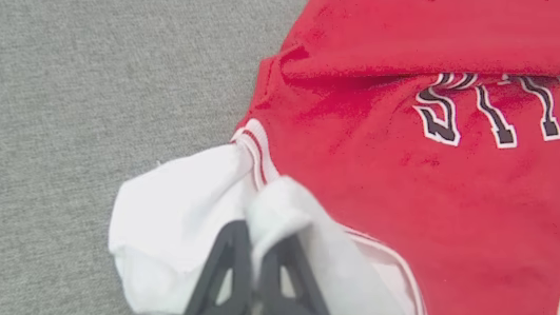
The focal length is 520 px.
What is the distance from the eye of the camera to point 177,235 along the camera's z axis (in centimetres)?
15.3

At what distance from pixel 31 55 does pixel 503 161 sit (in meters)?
0.223

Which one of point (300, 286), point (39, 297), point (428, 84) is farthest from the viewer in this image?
point (428, 84)

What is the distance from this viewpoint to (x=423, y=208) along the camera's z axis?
0.748 feet

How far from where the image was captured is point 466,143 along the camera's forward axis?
0.824 ft

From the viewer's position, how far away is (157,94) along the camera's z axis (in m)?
0.228

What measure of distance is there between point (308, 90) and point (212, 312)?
18.0 centimetres

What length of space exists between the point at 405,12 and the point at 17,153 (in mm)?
212

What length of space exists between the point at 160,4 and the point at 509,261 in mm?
205

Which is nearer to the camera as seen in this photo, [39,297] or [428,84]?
[39,297]

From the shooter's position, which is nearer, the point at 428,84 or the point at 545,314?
the point at 545,314

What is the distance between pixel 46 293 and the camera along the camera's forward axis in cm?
17.1

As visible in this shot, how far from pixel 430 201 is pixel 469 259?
3.0 cm

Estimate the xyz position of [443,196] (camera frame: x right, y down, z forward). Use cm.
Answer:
(7.4, 1.8, 23.4)

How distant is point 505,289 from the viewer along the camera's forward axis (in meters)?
0.215

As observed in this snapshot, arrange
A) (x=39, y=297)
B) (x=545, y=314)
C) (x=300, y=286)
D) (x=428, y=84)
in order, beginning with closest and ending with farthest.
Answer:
(x=300, y=286), (x=39, y=297), (x=545, y=314), (x=428, y=84)

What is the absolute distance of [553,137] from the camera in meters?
0.269

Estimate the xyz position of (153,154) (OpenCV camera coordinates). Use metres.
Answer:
(-0.051, -0.001, 0.210)

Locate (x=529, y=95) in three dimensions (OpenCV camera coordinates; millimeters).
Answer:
(135, -33, 280)

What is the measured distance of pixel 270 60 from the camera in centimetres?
24.9

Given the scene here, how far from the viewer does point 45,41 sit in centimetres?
23.1

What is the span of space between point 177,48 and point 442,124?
0.132m
